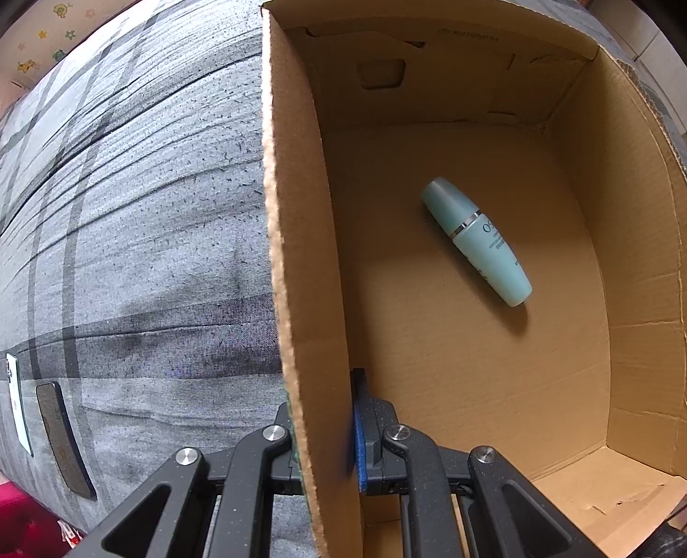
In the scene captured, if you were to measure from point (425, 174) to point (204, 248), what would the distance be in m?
0.161

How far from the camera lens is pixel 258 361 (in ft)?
0.550

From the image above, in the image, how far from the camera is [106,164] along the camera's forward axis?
0.218 m

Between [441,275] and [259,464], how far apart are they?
0.142 meters

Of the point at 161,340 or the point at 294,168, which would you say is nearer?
the point at 294,168

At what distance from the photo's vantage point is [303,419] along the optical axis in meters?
0.054

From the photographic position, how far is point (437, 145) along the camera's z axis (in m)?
0.181

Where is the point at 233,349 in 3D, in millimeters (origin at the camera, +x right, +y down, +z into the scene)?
(-71, 45, 170)

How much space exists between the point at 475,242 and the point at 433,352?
0.223ft

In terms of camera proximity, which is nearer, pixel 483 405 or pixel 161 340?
pixel 483 405

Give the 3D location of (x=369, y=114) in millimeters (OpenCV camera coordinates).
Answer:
(19, -116, 176)

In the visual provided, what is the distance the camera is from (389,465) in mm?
65

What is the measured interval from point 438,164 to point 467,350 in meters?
0.123

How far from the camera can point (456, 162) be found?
178mm

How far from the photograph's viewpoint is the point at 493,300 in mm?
160

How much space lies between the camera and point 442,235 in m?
0.169

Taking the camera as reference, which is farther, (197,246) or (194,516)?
(197,246)

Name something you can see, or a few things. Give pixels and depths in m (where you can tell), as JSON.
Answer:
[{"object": "open cardboard box", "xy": [292, 216], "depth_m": 0.069}, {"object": "white phone", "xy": [17, 401]}, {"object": "teal bottle", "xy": [477, 244], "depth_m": 0.146}]
